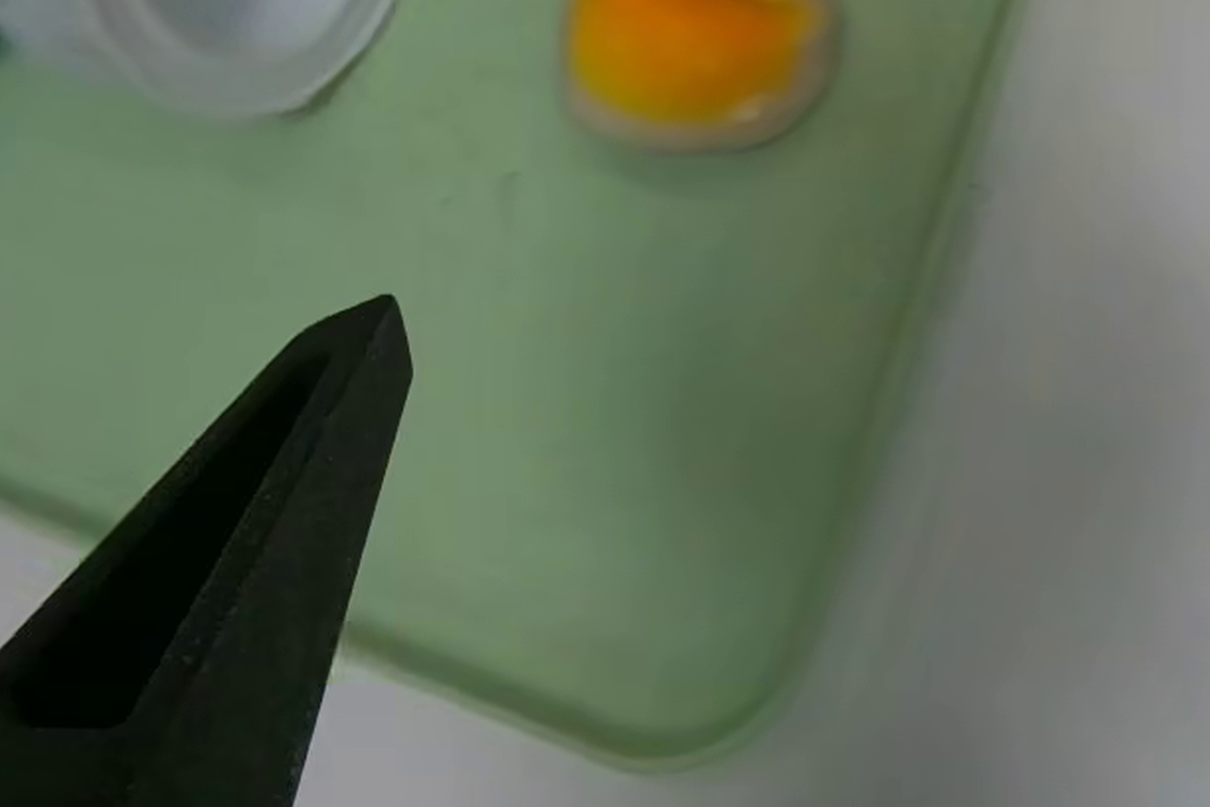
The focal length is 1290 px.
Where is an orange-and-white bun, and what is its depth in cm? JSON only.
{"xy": [700, 24], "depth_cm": 26.1}
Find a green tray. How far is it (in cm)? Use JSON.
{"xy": [6, 297], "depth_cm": 33.6}
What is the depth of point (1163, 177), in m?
0.273
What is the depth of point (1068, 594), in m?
0.258
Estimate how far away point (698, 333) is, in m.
0.288
